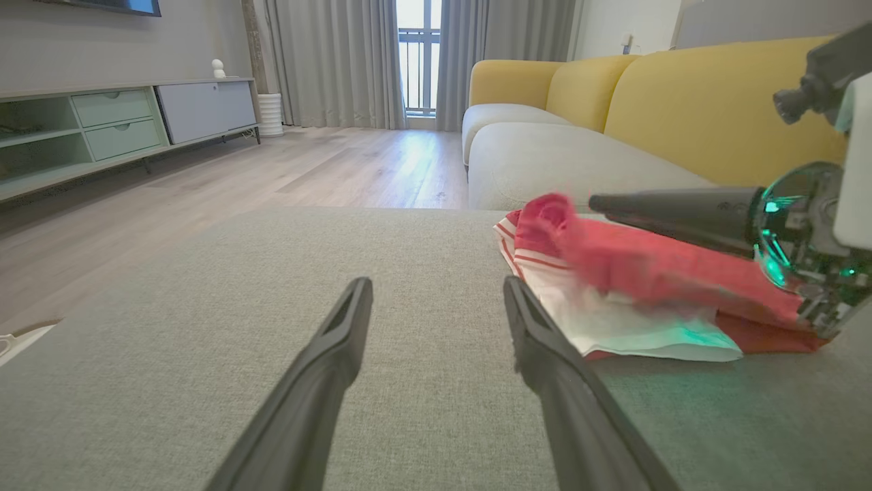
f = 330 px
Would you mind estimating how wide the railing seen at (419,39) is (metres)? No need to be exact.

0.38

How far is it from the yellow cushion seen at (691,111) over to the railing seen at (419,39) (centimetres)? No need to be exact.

318

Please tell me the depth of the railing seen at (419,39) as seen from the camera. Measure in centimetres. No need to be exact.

337

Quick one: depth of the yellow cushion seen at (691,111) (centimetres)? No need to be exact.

93

